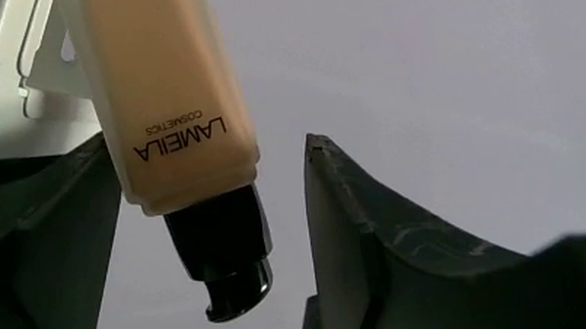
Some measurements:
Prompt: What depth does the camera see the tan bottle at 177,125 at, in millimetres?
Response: 125

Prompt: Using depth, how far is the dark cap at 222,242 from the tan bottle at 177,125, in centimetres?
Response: 2.8

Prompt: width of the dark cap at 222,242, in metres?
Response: 0.020

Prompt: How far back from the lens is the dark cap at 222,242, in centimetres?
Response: 12.8

